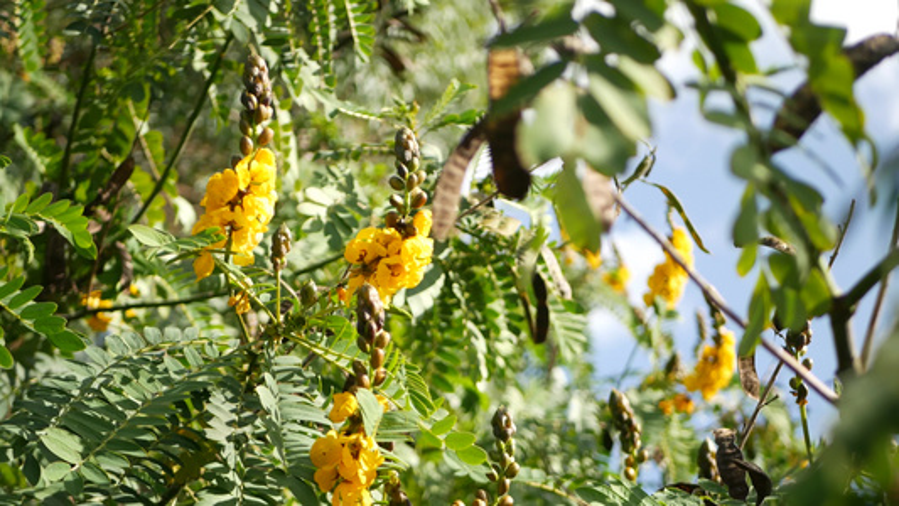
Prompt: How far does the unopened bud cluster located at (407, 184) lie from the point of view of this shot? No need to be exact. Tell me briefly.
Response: 1005 mm from the camera.

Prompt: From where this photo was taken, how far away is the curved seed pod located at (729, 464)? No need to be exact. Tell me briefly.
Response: 996 mm.

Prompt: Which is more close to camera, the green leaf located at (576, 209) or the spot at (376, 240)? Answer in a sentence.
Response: That's the green leaf located at (576, 209).

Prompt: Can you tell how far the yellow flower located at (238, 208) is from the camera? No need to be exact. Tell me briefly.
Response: Somewhere near 1013 mm.

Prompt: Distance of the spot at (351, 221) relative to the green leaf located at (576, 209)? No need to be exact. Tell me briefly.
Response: Somewhere around 648 mm.

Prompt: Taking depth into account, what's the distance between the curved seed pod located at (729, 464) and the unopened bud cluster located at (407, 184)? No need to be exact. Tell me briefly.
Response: roughly 325 mm

